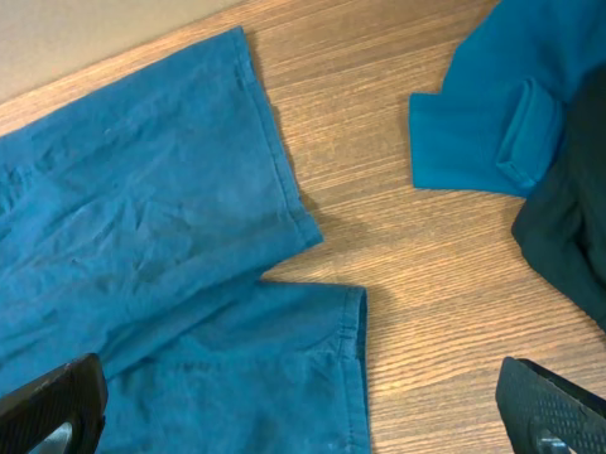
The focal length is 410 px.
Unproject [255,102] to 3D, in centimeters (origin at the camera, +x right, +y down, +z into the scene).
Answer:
(-4.2, -11.2, 36.8)

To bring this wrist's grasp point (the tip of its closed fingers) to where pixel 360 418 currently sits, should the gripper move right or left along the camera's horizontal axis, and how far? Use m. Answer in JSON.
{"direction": "right", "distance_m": 0.036}

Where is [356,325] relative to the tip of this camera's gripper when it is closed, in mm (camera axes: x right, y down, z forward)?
(35, 32, 182)

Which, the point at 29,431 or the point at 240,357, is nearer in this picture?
the point at 29,431

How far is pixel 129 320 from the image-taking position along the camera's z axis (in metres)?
0.301

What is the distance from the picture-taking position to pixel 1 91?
0.440 meters

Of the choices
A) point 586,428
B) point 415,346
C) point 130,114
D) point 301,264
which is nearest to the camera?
point 586,428

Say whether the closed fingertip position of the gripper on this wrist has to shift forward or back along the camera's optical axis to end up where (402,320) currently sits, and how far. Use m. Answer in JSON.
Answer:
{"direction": "forward", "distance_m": 0.190}

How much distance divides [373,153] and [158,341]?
0.218m

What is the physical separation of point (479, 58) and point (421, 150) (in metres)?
0.088

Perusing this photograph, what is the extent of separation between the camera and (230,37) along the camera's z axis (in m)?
0.393

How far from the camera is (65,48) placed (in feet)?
1.341

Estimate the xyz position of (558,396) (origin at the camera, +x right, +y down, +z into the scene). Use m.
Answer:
(0.047, 0.031, 0.073)

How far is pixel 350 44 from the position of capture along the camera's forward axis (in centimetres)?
36.3

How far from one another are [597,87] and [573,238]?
4.35 inches

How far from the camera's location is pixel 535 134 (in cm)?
28.1

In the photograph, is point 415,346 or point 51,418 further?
point 415,346

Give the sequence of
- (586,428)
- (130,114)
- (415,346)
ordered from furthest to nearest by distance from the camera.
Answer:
(130,114)
(415,346)
(586,428)

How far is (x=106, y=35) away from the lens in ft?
1.340

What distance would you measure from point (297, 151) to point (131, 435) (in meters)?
0.246

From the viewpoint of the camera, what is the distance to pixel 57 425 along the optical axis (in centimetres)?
7.7

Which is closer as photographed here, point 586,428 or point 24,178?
point 586,428

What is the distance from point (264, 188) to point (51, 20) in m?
0.258

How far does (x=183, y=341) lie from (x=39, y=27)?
0.321 meters

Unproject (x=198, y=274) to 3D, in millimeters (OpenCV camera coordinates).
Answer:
(-76, 34, 300)

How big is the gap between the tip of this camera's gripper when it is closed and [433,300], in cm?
20.9

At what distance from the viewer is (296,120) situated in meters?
0.353
